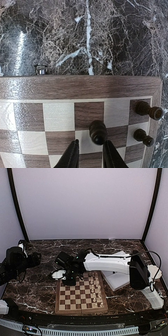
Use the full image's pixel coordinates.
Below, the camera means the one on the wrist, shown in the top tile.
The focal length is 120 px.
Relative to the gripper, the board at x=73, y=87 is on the left.
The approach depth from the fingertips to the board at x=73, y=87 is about 0.04 meters.
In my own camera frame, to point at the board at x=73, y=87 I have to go up.
